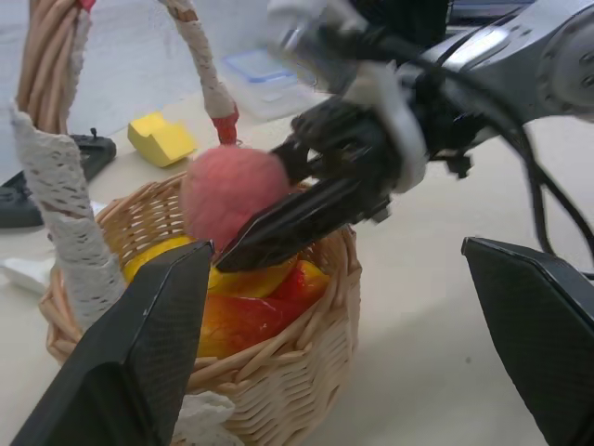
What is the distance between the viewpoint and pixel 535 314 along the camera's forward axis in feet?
0.229

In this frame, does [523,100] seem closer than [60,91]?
No

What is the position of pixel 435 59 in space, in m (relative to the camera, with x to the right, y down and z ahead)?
(0.074, -0.089, 0.194)

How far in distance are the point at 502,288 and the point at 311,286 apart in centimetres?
17.8

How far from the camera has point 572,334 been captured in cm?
6.1

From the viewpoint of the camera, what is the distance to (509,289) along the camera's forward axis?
7.9 cm

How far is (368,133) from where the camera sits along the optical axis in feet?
0.545

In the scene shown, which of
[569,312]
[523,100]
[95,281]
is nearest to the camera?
[569,312]

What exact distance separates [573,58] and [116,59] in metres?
0.667

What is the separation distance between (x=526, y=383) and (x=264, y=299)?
16.5 cm

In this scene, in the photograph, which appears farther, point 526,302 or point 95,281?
point 95,281

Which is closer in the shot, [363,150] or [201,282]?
[201,282]

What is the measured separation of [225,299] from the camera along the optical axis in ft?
0.729

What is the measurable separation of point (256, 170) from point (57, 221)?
0.306ft

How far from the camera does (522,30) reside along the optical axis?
18.7 cm

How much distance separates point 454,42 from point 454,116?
0.175ft

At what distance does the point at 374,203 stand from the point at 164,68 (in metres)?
0.671

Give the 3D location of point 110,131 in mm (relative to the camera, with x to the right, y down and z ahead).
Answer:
(-336, -168, 656)

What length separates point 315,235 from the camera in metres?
0.167

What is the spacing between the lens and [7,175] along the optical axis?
0.541m

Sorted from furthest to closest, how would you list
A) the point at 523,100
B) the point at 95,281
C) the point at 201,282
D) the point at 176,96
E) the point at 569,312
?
the point at 176,96 > the point at 523,100 > the point at 95,281 > the point at 201,282 > the point at 569,312

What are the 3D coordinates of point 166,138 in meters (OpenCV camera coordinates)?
(-0.192, -0.126, 0.538)

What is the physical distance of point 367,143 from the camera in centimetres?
16.4
